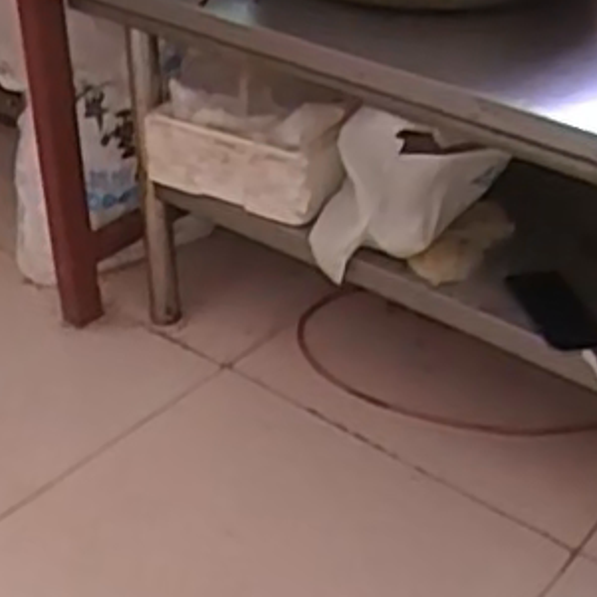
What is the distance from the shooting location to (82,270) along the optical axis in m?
1.782

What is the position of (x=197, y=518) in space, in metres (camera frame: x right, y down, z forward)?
(-0.135, 0.294, 1.516)

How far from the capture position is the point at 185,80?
153.1 centimetres

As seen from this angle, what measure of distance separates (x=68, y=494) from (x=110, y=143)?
56.3 cm

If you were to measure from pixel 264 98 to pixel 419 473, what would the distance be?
0.556 m

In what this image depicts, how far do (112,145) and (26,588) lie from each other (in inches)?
27.89

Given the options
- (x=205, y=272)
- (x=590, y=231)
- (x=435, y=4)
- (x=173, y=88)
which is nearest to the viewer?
(x=435, y=4)

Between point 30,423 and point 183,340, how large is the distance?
26.6 cm

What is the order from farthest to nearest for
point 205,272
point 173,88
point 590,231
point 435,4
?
point 205,272
point 173,88
point 590,231
point 435,4

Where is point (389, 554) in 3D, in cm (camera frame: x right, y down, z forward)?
(11.7, 32.8, 145.4)

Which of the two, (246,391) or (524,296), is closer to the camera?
(524,296)

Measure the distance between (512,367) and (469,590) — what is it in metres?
0.378

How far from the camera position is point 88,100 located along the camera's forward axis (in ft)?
5.682

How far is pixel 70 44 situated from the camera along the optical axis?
163.4 cm

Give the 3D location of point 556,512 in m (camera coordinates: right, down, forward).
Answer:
(0.332, 0.275, 1.456)

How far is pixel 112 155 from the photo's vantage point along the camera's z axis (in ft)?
5.852

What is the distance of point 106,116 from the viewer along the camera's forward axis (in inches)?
68.50

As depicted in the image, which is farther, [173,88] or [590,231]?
[173,88]

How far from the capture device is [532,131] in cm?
110.1

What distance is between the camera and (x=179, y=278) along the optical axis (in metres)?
1.893

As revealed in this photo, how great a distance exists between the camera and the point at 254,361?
1720 mm

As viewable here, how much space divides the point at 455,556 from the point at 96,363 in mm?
648

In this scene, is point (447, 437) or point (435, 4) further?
point (447, 437)
